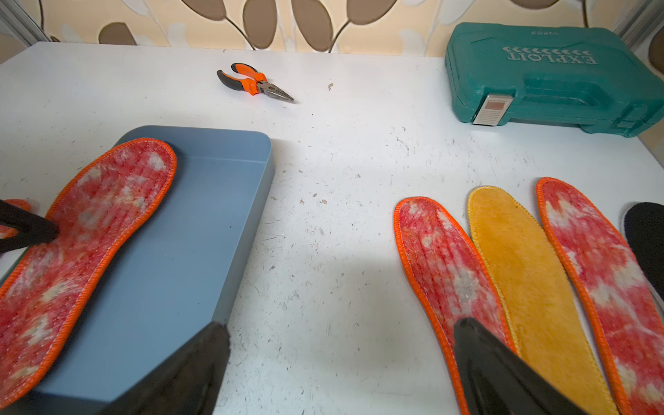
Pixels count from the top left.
Q1. Operator question: is the yellow insole at x=526, y=271 to the gripper's left in this view? (Y/N)
A1. N.

Q2. How far must the jaws travel forward to reach the level of the red-speckled insole at x=111, y=196, in centimetres? Leave out the unit.
A2. 16.8

Q3. Quick one: lateral offset from the jaws to the red-speckled insole at x=111, y=196, in centimetres?
A3. left: 25.1

Q4. How far does the yellow insole at x=526, y=271 lie from the point of view of this shot, in centimetres? Leave out the unit.
A4. 22.2

